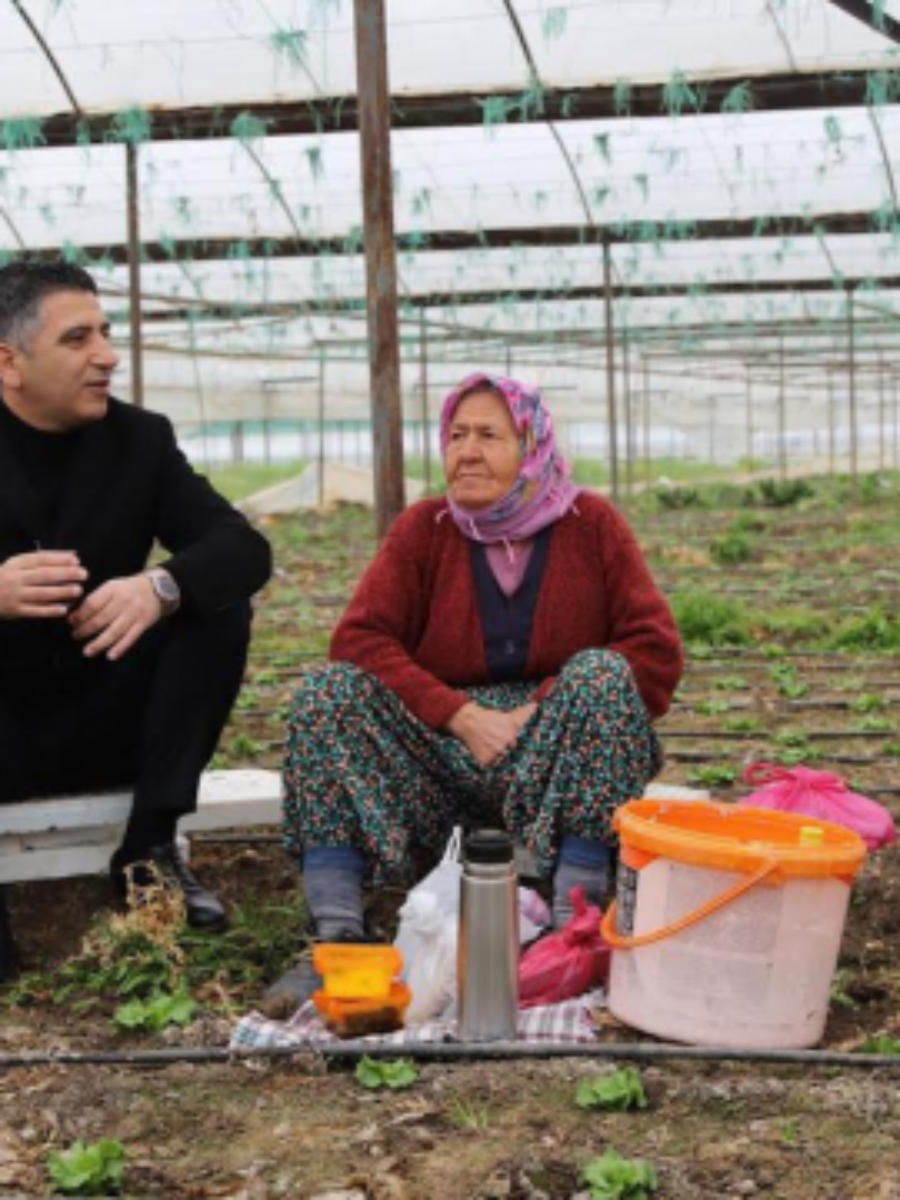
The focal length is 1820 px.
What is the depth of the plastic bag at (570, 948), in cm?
309.8
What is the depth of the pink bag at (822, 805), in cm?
317.2
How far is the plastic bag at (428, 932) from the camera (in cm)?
304.1
